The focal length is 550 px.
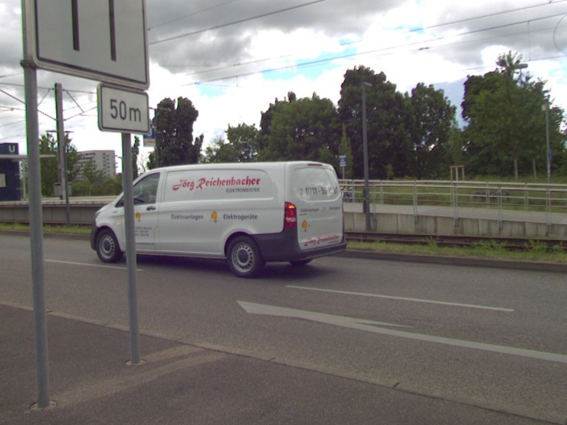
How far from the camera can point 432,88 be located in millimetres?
48592

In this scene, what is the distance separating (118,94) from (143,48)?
0.41m

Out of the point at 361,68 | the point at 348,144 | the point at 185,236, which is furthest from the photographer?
the point at 361,68

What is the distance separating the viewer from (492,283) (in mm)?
8436

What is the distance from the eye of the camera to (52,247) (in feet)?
46.0

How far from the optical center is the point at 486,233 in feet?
54.2

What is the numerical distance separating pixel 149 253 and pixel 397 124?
37.4 metres

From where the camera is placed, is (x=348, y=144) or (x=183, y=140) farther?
(x=183, y=140)

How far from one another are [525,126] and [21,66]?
30.2 meters

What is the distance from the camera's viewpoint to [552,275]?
9.12m

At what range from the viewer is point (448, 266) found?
33.2 feet

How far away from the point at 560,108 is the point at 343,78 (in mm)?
16463

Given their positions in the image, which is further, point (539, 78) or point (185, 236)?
point (539, 78)

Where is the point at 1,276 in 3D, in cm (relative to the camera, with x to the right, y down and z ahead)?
(-495, 111, 939)

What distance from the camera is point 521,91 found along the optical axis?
31196mm

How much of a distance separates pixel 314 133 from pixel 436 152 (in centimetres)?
1013

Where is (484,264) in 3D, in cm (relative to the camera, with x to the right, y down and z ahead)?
(342, 86, 1003)

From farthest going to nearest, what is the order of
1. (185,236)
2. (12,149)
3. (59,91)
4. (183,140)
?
(183,140) > (12,149) > (59,91) > (185,236)

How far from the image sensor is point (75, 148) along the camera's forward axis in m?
51.5

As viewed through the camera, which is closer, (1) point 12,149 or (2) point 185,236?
(2) point 185,236

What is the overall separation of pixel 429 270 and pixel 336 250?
247 cm

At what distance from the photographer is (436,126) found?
5001cm

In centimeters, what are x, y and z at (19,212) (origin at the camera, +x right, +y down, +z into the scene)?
(-1445, 3, 2919)
